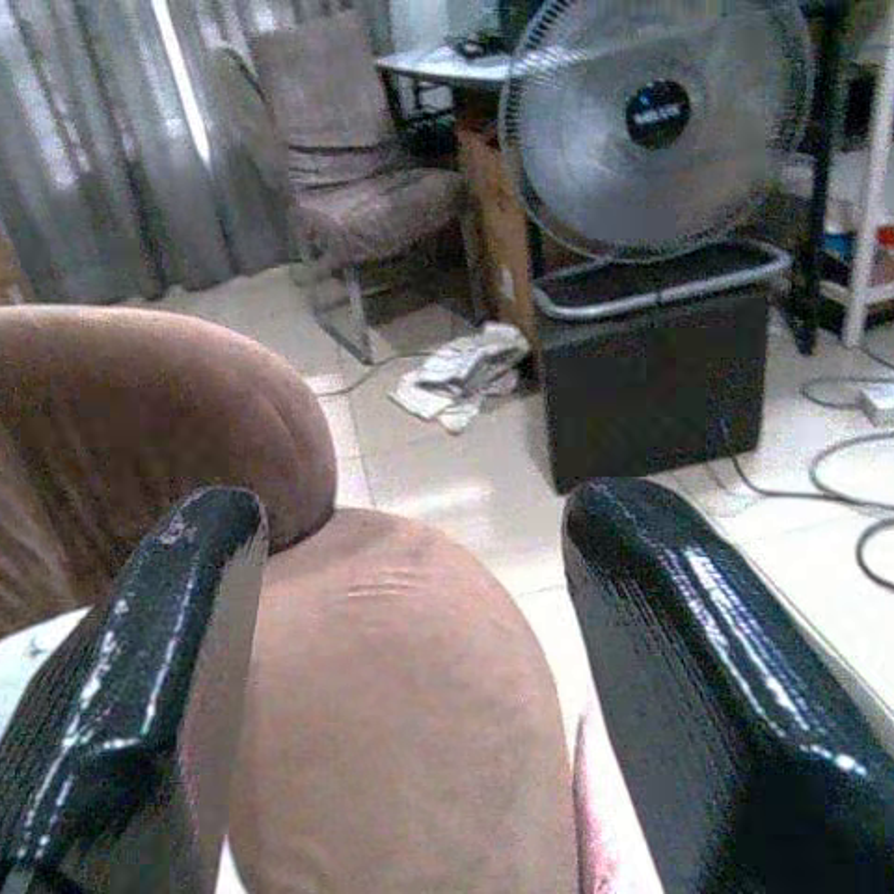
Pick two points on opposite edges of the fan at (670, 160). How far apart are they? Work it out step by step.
Actual size ≈ 41.1 cm
Opposite edges: (507, 160), (779, 160)
Apparent size = 779 - 507 = 272 px
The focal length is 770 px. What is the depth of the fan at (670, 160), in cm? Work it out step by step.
Distance from the camera = focal length · actual size / apparent size = 770 · 41.1 / 272 = 116.3 cm
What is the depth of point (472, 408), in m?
1.68
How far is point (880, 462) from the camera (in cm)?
125.7
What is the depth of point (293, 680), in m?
0.64
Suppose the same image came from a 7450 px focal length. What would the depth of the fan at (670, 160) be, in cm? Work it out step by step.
Distance from the camera = focal length · actual size / apparent size = 7450 · 41.1 / 272 = 1125.7 cm
